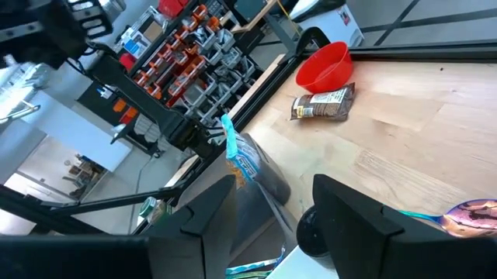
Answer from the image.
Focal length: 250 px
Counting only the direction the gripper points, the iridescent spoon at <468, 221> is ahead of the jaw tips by 0.074 m.
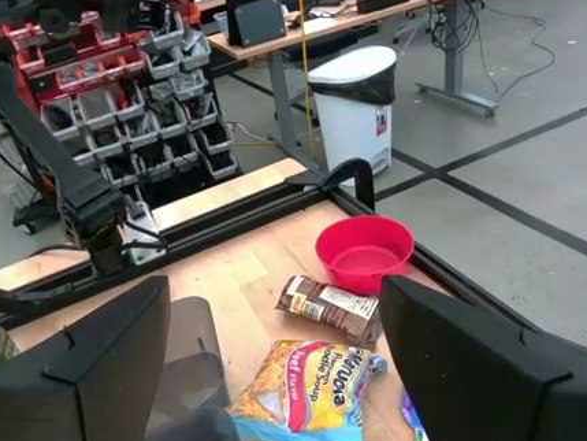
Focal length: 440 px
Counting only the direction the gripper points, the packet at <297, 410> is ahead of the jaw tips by 0.203 m.
